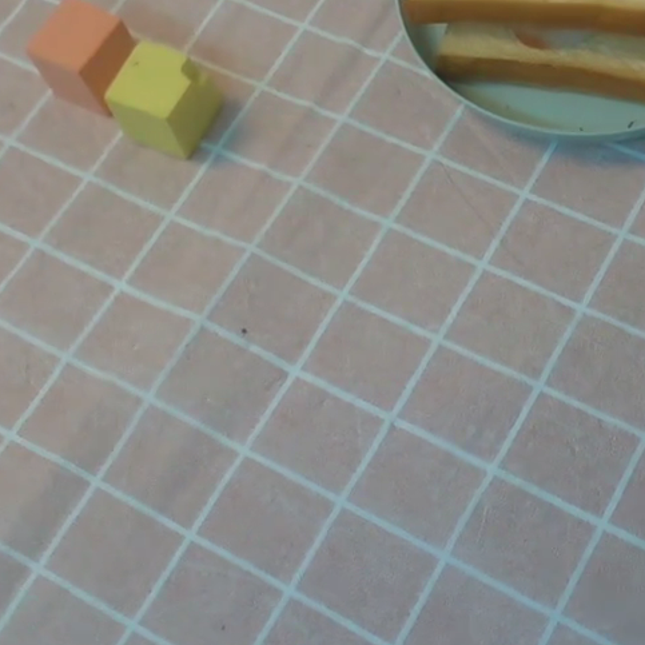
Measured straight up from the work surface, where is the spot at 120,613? 0.0 inches
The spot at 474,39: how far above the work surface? 0.8 inches
